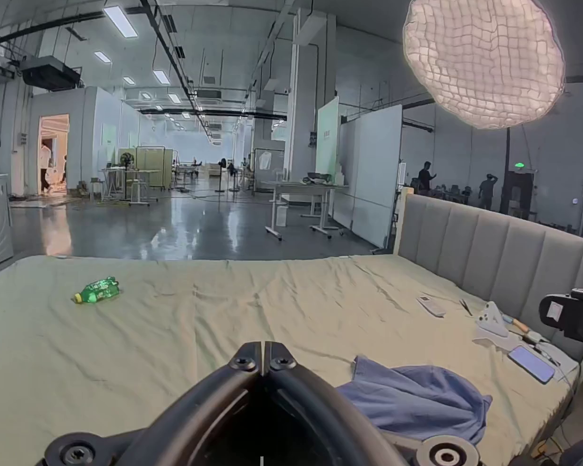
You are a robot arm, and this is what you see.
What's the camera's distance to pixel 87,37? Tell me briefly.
The range from the camera to pixel 87,37 is 4.47 m.
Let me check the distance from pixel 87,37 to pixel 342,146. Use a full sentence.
Taking depth into account, pixel 87,37 and pixel 342,146 are 7.31 m apart.
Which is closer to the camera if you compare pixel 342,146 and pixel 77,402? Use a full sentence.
The nearer to the camera, of pixel 342,146 and pixel 77,402, is pixel 77,402.
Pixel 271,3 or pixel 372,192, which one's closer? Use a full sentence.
Between pixel 372,192 and pixel 271,3, the lens is nearest to pixel 372,192.
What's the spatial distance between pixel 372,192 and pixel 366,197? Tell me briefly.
Pixel 372,192 and pixel 366,197 are 0.17 m apart.
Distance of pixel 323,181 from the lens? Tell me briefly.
Judging by eye, pixel 323,181 is 3.89 m from the camera.
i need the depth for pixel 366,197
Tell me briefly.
The distance between the lens and pixel 366,197 is 3.67 m.
